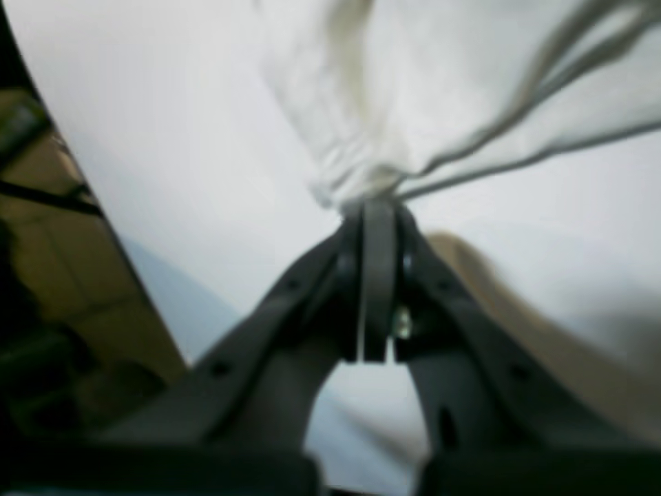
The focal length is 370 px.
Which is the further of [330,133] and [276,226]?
[276,226]

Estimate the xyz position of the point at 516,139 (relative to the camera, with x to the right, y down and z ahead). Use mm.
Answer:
(55, -32, 106)

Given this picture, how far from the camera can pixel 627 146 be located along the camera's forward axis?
93 mm

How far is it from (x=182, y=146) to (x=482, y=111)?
0.492 ft

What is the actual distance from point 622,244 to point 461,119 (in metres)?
0.061

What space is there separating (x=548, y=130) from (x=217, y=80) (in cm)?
13.5

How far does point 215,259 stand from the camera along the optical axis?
0.706 feet

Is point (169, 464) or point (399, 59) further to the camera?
point (399, 59)

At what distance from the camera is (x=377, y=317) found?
9.4 cm

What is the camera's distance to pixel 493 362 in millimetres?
63

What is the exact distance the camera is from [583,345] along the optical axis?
0.118m

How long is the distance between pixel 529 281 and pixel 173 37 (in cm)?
18.0

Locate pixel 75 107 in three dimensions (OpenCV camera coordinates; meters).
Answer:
(-0.152, -0.085, 0.242)

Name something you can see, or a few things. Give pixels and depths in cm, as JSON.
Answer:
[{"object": "table", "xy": [183, 138], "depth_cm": 19.4}, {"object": "t-shirt", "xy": [473, 90], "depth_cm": 10.4}]

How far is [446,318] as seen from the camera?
77mm

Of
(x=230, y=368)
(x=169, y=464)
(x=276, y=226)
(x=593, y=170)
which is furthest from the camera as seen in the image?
(x=276, y=226)

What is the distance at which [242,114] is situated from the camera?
0.547ft

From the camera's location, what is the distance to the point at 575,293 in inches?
4.51
